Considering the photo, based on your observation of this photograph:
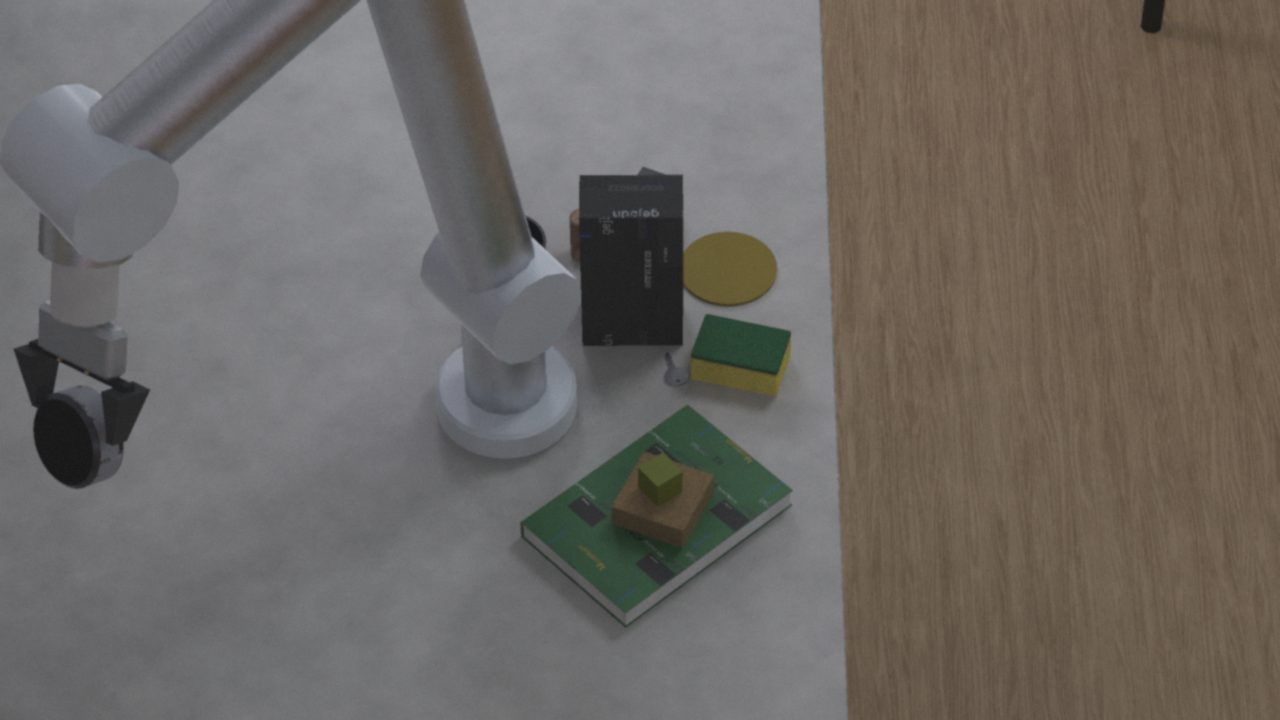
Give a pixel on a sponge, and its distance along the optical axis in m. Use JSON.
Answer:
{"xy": [740, 354], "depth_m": 3.478}

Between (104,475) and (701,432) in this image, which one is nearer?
(104,475)

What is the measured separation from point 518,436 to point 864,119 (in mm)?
1366

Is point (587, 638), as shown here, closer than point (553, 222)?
Yes

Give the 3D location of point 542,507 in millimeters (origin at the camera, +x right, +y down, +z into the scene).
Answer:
(-92, 139, 3373)

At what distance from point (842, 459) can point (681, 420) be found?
86.6 centimetres

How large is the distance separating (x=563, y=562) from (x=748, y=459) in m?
0.210

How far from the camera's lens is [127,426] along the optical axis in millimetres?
3035

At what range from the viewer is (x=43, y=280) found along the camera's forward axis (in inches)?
141.78

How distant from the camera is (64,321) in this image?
300.6cm

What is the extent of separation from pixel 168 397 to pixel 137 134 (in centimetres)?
60.8

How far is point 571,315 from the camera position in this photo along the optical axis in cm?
335.7

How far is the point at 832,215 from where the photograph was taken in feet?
14.925

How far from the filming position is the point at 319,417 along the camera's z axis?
347.9cm

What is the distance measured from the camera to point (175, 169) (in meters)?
3.703

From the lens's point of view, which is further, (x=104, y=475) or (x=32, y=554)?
(x=32, y=554)

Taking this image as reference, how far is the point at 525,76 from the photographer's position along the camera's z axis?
379.1 cm

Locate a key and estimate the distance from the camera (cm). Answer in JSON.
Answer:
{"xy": [675, 373], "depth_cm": 350.9}

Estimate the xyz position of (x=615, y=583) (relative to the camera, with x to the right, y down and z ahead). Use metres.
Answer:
(-0.023, 0.207, 3.313)
